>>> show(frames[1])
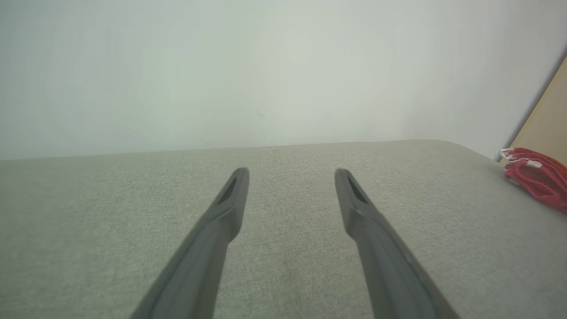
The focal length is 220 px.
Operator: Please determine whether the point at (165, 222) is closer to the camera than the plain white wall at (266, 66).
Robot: yes
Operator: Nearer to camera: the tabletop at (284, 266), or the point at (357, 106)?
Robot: the tabletop at (284, 266)
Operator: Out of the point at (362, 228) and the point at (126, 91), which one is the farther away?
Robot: the point at (126, 91)
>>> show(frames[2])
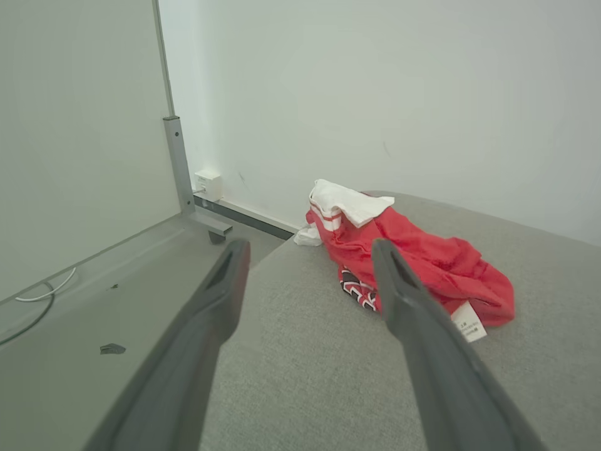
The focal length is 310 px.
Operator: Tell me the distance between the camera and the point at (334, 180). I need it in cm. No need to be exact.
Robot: approximately 81 centimetres
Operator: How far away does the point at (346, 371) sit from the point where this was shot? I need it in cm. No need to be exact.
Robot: approximately 24 centimetres
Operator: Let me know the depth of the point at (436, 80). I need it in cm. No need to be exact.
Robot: approximately 61 centimetres
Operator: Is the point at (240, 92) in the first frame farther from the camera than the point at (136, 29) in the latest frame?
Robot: no
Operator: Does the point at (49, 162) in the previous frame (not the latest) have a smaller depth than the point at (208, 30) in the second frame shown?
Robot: yes
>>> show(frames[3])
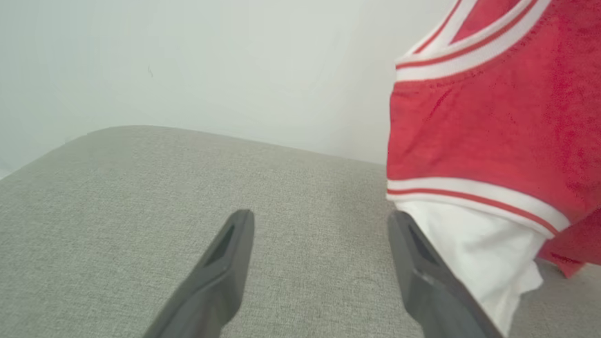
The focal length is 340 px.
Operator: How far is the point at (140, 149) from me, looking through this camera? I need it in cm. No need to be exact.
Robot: approximately 41 centimetres
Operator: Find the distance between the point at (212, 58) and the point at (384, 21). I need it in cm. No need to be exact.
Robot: approximately 30 centimetres
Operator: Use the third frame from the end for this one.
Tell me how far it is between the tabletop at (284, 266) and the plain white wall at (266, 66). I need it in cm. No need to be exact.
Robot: approximately 43 centimetres
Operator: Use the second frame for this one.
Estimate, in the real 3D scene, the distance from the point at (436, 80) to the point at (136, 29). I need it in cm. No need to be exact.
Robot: approximately 70 centimetres
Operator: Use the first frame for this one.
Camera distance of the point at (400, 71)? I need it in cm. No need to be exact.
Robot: approximately 60 centimetres
